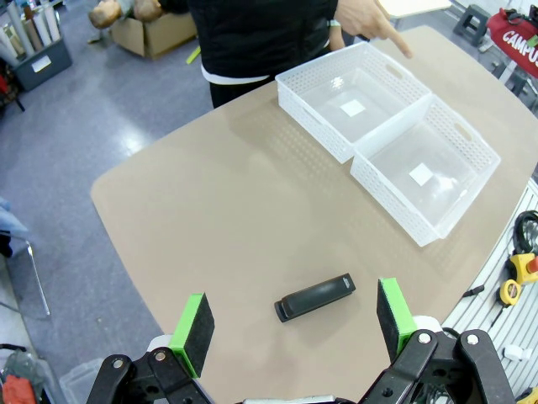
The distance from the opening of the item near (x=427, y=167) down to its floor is 7.1 centimeters.
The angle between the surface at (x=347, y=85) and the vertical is 88 deg.
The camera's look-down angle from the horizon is 63 deg.
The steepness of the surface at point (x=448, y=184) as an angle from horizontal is 0 deg.
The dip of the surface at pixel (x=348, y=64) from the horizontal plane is 79 deg.
